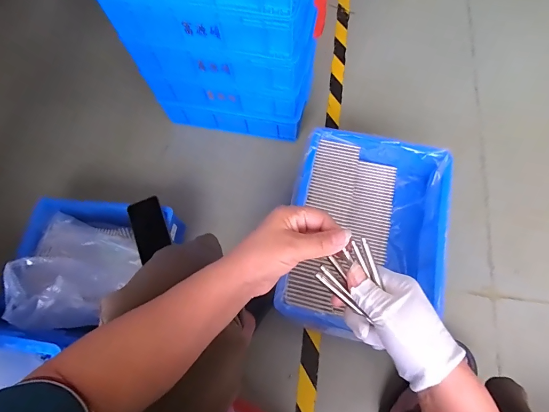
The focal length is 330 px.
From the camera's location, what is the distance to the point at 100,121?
1437mm

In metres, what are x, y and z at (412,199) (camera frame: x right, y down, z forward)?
(0.325, -0.016, 0.778)

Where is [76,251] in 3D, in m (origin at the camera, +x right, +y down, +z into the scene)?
(-0.418, 0.096, 0.717)

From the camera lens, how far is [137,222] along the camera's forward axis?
778 mm

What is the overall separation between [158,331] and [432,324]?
245mm

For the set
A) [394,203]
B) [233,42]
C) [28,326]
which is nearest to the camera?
[28,326]

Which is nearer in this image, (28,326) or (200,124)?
(28,326)

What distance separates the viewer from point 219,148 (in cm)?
101.2

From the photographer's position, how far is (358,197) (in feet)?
2.445

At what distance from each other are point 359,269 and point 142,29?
688 millimetres

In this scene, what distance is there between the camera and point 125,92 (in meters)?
1.507

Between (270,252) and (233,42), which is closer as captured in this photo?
(270,252)

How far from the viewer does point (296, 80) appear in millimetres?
764

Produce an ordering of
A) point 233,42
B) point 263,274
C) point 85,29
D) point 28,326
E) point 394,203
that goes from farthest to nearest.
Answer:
1. point 85,29
2. point 394,203
3. point 233,42
4. point 28,326
5. point 263,274

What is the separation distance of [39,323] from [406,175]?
808mm

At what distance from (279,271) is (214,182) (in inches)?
29.72

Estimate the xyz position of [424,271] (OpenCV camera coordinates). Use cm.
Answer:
(30.6, 13.3, 67.1)

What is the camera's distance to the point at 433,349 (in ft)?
0.898

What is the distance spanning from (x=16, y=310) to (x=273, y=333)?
19.47 inches

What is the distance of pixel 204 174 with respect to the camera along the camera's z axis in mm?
1017

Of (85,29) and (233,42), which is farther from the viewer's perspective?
(85,29)

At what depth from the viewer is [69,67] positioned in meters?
1.334

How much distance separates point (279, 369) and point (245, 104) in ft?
2.145
